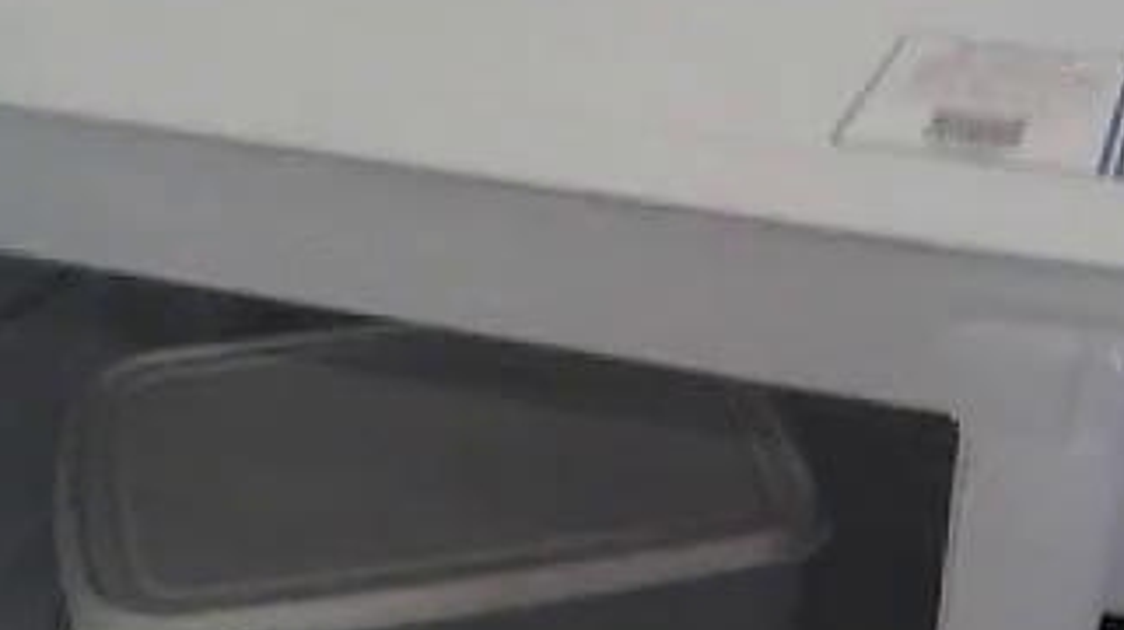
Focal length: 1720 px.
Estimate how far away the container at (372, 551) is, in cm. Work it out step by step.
True size ≈ 18.5 cm
Edge pixels: (64, 594), (812, 487)
Size in the image = sqrt((812 - 64)^2 + (594 - 487)^2) = 756 px
Depth = focal length * true size / size in the image = 1720 * 18.5 / 756 = 42.1 cm
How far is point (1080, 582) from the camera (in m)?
0.277
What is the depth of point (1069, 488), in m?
0.268
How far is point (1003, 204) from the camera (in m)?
0.275
